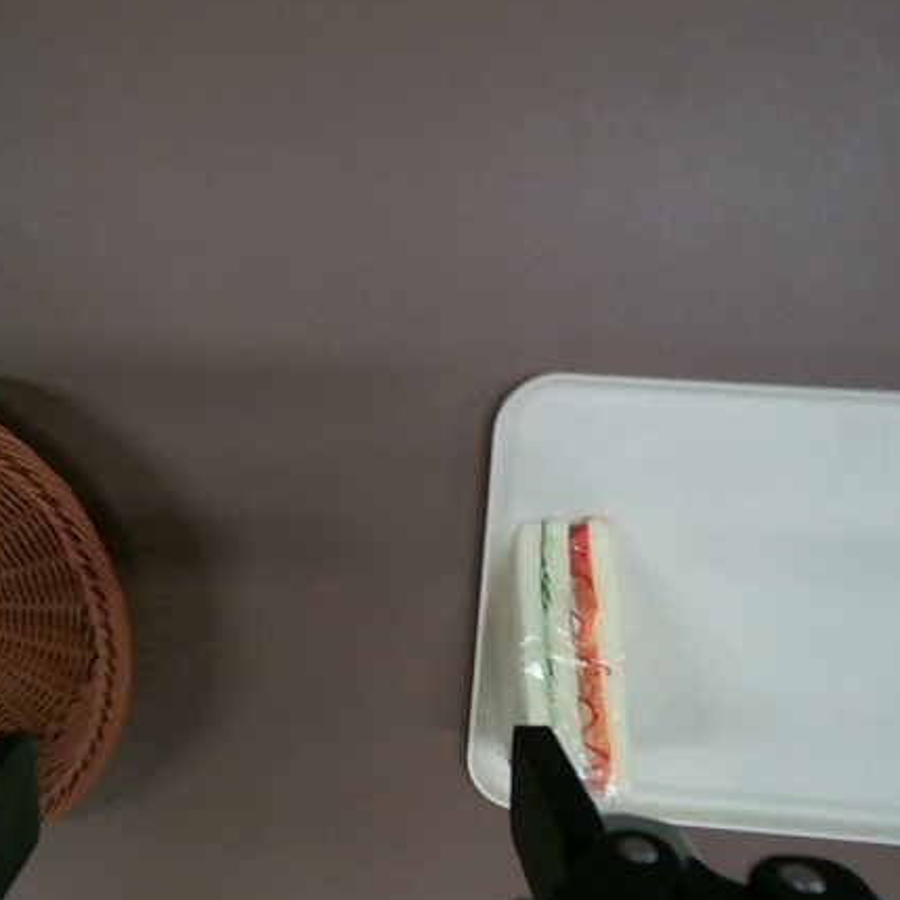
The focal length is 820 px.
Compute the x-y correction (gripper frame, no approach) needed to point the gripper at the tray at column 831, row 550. right by 262 millimeters and down by 39 millimeters
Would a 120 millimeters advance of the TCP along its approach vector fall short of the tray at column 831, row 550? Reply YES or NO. YES
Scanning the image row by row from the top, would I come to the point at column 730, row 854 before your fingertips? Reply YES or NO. NO
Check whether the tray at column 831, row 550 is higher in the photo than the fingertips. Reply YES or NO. YES
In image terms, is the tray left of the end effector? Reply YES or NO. NO
